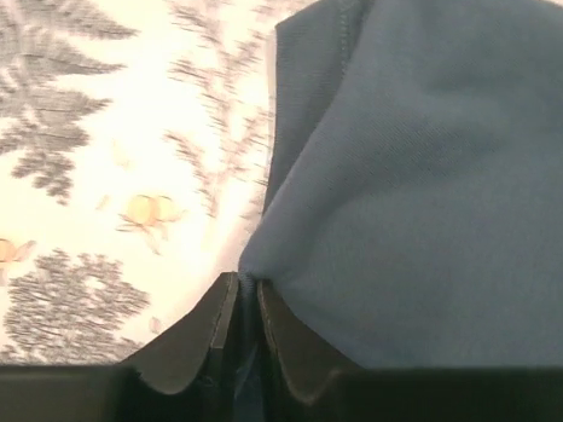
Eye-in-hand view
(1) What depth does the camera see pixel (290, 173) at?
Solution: approximately 16.0cm
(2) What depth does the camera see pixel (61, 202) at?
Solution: approximately 16.2cm
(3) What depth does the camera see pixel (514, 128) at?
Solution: approximately 16.5cm
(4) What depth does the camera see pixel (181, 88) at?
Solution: approximately 16.5cm
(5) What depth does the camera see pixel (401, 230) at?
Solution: approximately 16.2cm
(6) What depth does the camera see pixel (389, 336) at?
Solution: approximately 16.2cm
